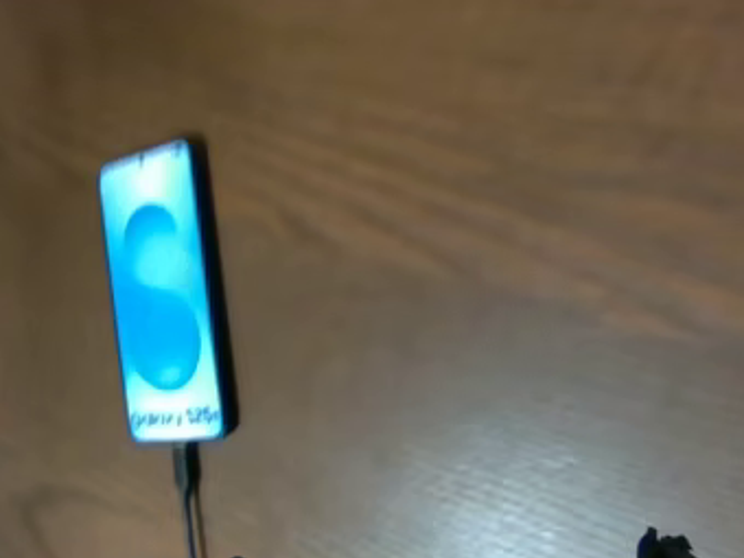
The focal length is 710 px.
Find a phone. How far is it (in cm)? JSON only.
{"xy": [154, 184], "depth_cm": 37.8}
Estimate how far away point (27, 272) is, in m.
0.44
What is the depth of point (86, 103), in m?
0.41
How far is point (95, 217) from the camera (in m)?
0.41
